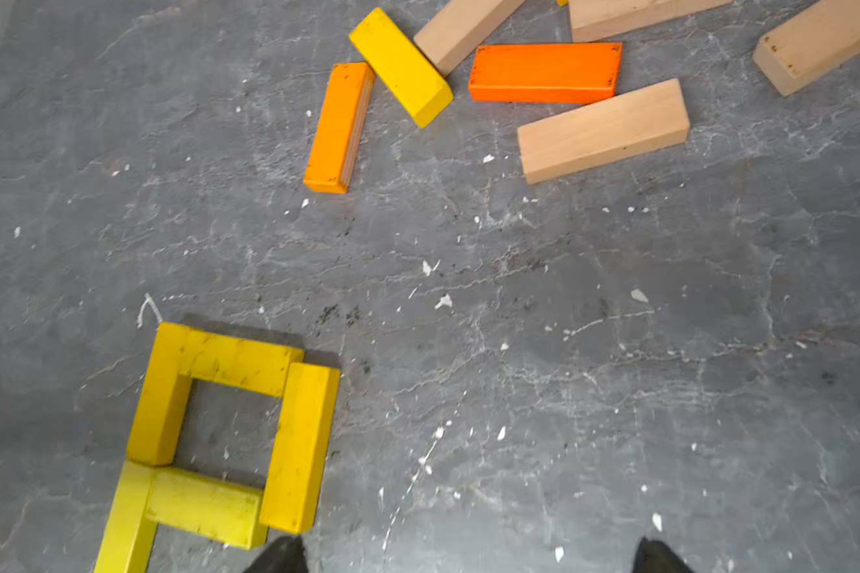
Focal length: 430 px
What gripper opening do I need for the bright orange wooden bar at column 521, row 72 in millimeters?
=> Approximately 33 mm.
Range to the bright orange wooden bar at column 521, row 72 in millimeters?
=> Approximately 265 mm.
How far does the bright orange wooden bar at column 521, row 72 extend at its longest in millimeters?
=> Approximately 89 mm.
